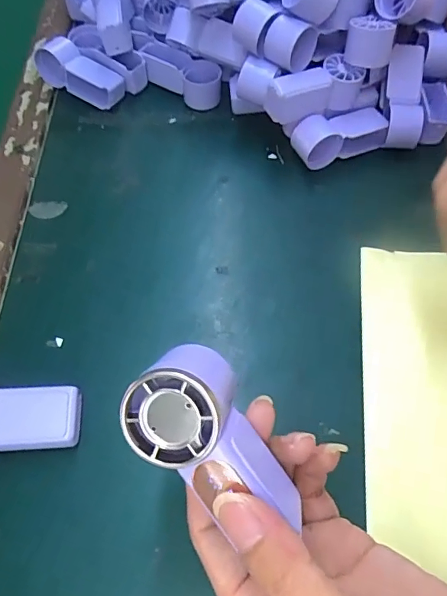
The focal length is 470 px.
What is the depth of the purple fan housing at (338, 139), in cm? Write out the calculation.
Edges: (295, 151), (385, 118)
Actual size ≈ 9.1 cm
Apparent size = √((385 - 295)² + (151 - 118)²) = 96 px
Depth = focal length × actual size / apparent size = 470 × 9.1 / 96 = 44.6 cm
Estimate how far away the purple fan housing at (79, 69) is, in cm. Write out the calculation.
Edges: (38, 48), (117, 103)
Actual size ≈ 9.8 cm
Apparent size = √((117 - 38)² + (103 - 48)²) = 96 px
Depth = focal length × actual size / apparent size = 470 × 9.8 / 96 = 48.0 cm
